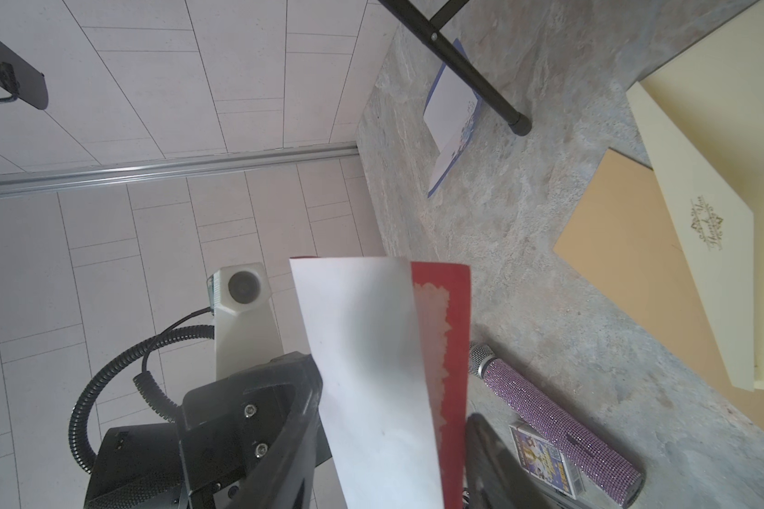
The arm's lateral step to align the jaws with the red inner strip at 452,340 is 18 millimeters right.
The gripper's vertical error to the red inner strip at 452,340, expressed in its own frame, is 28 millimeters up.
